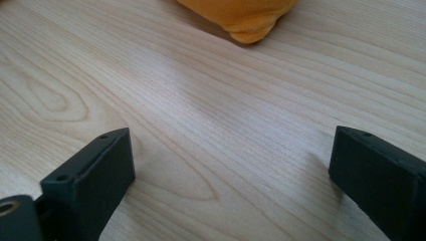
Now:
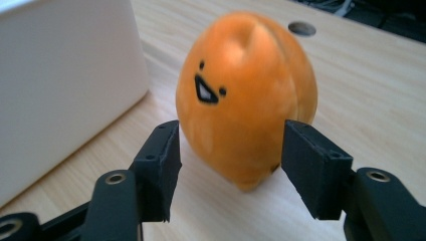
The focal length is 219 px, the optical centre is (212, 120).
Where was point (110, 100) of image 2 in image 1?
out of view
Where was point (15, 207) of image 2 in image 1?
out of view
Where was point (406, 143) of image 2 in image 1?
out of view
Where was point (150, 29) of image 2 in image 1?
out of view
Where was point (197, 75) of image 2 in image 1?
out of view
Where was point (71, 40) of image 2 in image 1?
out of view
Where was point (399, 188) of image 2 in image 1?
on the gripper
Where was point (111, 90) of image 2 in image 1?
out of view
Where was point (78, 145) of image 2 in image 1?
out of view
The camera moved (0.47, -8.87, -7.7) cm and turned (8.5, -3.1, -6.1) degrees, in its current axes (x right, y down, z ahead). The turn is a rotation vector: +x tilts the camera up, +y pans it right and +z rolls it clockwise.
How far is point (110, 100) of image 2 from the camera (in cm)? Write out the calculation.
Match in image 1: out of view, so can't triangulate
Depth ≈ 23.3 cm
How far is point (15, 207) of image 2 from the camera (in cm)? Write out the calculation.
Match in image 1: out of view, so can't triangulate
Depth ≈ 20.4 cm
